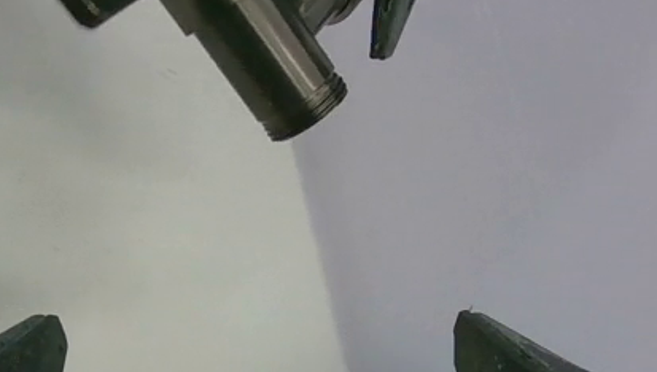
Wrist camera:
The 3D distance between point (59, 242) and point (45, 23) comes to fourteen centimetres.
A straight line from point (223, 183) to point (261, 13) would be forty-two centimetres long.
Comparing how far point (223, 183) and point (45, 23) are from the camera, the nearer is point (45, 23).
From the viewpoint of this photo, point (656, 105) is sixty-eight centimetres away.
